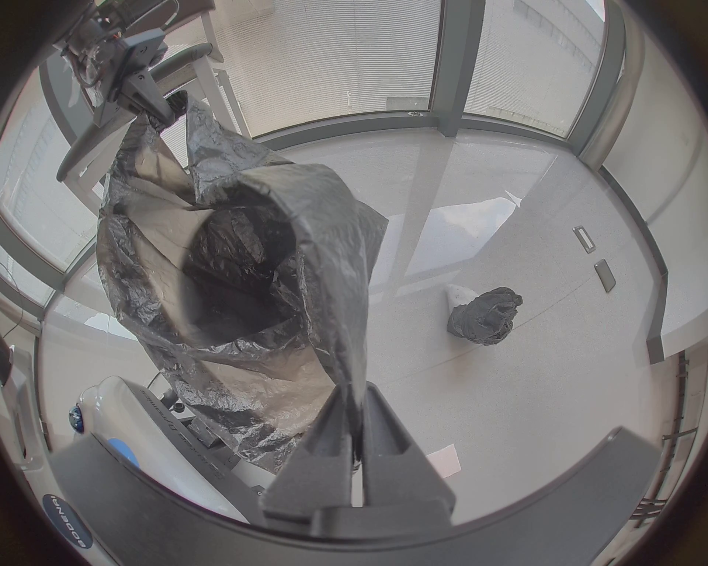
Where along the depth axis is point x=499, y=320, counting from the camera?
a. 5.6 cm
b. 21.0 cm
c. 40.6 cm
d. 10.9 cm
b
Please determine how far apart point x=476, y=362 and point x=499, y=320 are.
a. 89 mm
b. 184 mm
b
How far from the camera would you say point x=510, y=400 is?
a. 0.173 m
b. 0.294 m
b
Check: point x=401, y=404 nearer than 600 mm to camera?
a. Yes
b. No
a
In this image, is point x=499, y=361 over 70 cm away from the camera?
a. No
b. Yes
a
